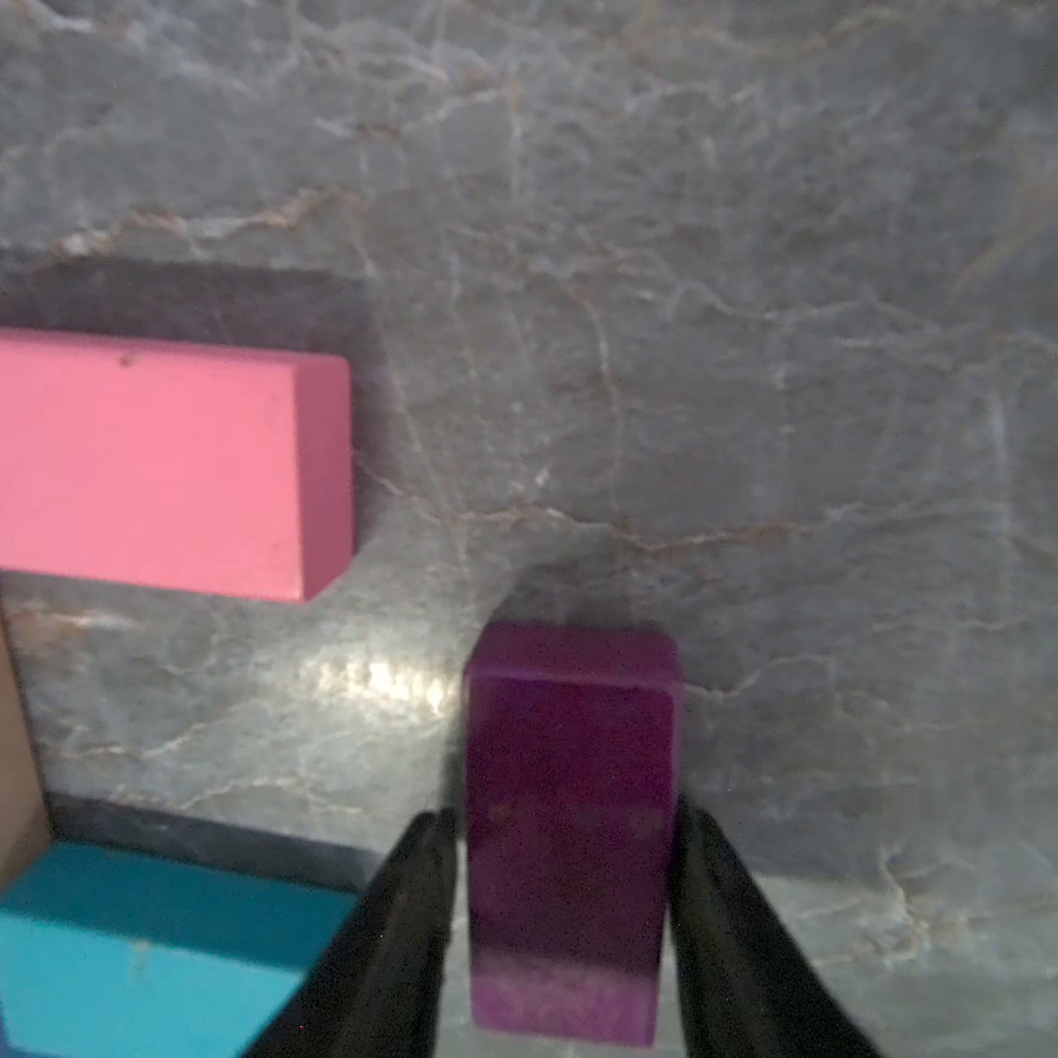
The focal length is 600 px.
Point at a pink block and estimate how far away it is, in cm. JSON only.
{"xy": [130, 460], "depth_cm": 7.3}
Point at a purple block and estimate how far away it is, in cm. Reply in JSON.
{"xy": [571, 696], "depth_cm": 7.7}
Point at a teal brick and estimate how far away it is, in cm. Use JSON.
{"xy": [154, 957], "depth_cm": 9.5}
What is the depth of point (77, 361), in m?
0.071
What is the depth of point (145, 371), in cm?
7.0
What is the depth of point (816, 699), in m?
0.089
